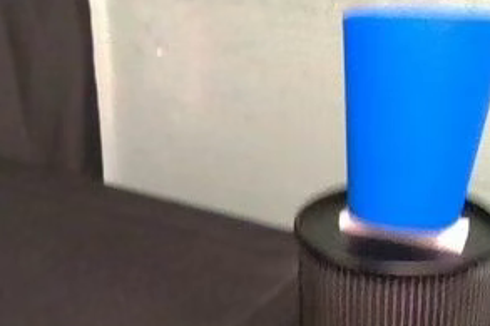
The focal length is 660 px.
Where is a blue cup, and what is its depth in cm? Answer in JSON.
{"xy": [422, 66], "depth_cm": 23.4}
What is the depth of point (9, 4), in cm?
87.5
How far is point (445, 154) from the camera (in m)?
0.24
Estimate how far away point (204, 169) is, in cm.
93.6
